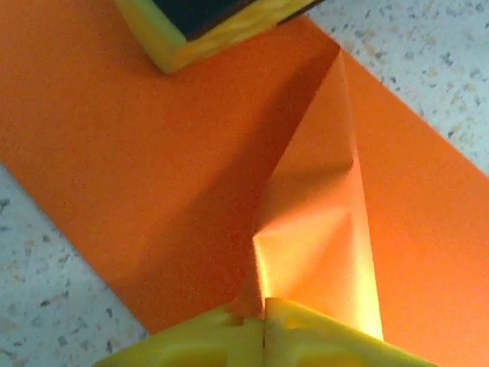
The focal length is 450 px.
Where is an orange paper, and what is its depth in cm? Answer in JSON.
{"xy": [150, 165], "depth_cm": 12.7}
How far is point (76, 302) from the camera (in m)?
0.12
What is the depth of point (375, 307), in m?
0.12
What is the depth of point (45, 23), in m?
0.14
